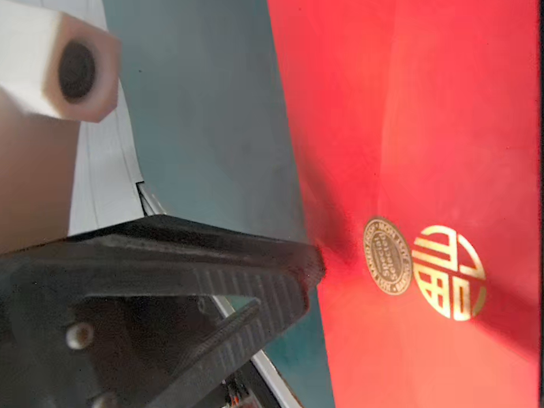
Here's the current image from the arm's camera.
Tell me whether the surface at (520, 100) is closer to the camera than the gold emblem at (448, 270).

Yep.

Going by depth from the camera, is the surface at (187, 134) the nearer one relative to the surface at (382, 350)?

Nope.

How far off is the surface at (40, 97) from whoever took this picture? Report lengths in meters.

0.139m.

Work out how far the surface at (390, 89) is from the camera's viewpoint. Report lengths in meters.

0.104m.

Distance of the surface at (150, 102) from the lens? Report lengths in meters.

0.385m.

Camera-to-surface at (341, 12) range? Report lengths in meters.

0.116m.

